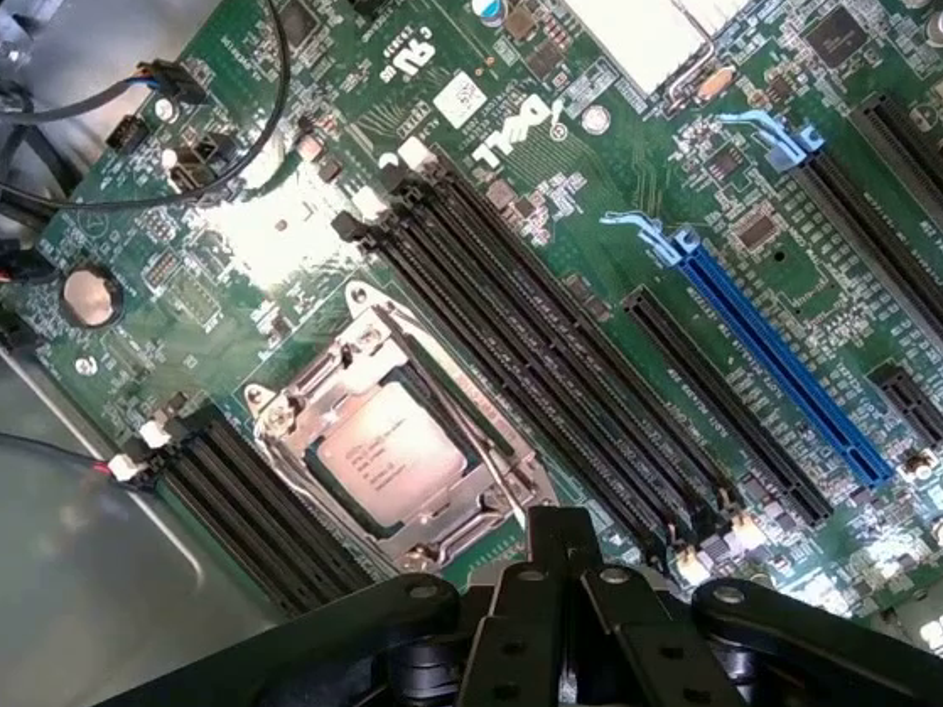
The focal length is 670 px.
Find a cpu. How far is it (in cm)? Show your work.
Position in the image: (385, 453)
Edge pixels: (350, 412), (431, 502)
Apparent size = √((431 - 350)² + (502 - 412)²) = 121 px
Actual size ≈ 4.1 cm
Distance from the camera = focal length · actual size / apparent size = 670 · 4.1 / 121 = 22.7 cm
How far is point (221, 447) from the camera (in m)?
0.24
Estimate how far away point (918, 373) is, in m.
0.19
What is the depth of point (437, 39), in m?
0.20
